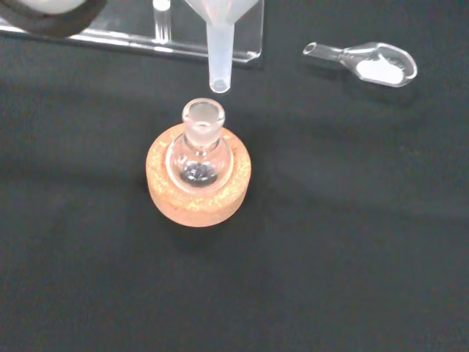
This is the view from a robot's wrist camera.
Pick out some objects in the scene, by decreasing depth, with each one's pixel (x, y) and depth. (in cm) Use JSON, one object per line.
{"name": "clear plastic tray", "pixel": [156, 27], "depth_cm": 42.5}
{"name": "glass weighing funnel", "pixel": [378, 63], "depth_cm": 42.2}
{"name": "glass round-bottom flask", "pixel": [199, 161], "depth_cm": 31.3}

